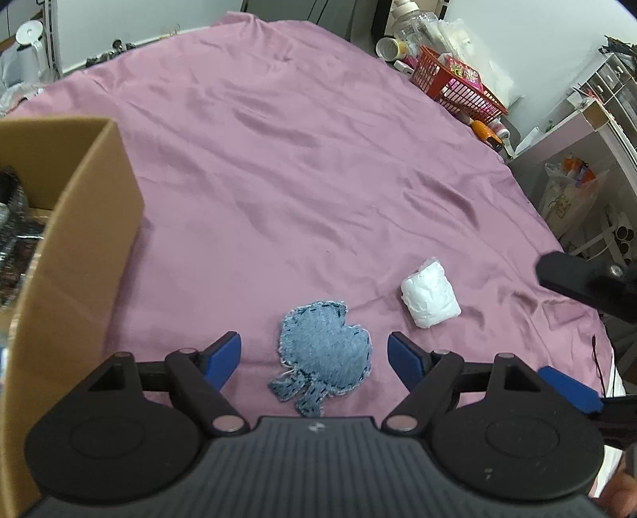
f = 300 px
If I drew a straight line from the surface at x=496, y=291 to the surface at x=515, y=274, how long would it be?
That's roughly 42mm.
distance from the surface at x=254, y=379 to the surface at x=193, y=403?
Best guess: 104mm.
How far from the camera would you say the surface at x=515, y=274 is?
That's 258mm.
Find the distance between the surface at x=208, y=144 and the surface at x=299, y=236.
Approximately 119mm.
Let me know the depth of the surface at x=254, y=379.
Roughly 165mm from the viewpoint.
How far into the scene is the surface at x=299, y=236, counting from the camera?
Maybe 220mm.
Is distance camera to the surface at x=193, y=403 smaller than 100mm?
Yes
